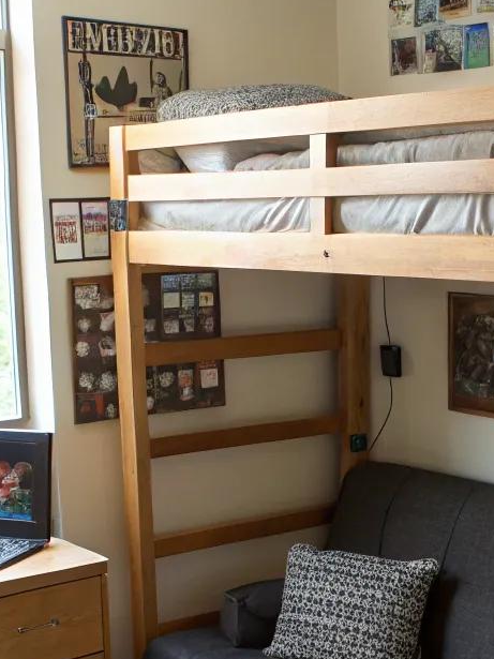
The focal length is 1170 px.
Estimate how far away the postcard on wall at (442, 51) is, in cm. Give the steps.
Opposite edges: (442, 24), (442, 73)
Real span ≈ 15.0 cm
Apparent span = 73 - 24 = 49 px
Distance = focal length · real span / apparent span = 1170 · 15.0 / 49 = 358.2 cm
